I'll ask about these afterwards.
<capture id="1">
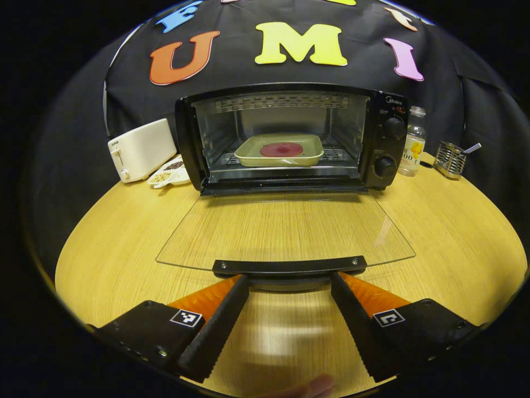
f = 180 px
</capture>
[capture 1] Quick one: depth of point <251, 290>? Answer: 15.4 cm
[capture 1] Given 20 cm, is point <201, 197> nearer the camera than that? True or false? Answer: false
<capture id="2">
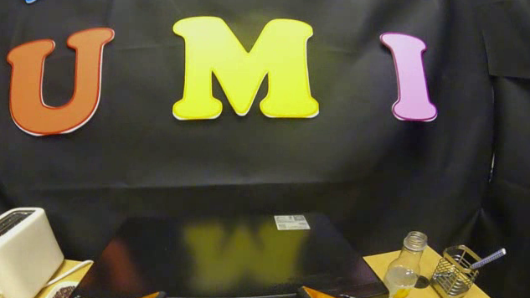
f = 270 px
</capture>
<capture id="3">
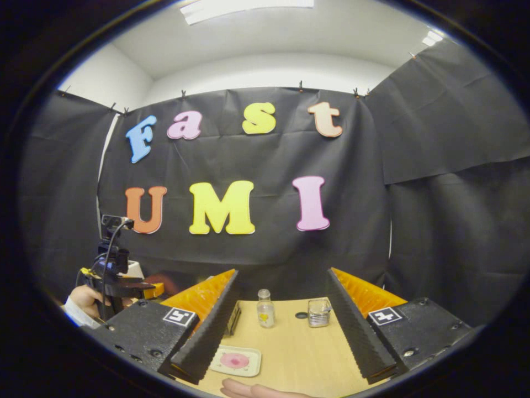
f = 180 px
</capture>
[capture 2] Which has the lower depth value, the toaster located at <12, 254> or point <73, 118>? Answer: the toaster located at <12, 254>
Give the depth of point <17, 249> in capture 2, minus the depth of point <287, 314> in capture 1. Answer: 16.5 cm
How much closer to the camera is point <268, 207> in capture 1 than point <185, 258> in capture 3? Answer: 56.7 cm
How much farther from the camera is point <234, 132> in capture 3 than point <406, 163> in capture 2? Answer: 33.1 cm
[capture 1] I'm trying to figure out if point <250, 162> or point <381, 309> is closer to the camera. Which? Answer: point <381, 309>
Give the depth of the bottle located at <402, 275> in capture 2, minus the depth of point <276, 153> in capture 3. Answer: -63.1 cm
